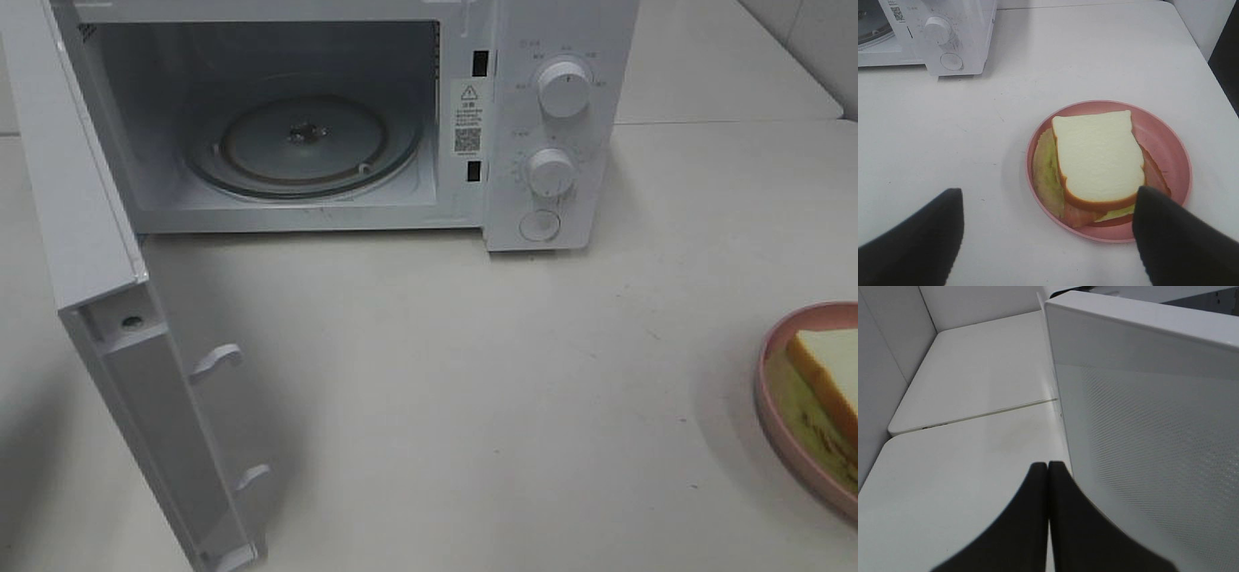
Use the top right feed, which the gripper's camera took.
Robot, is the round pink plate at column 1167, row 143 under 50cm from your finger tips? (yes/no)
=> yes
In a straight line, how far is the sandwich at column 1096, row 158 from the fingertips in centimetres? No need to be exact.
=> 24cm
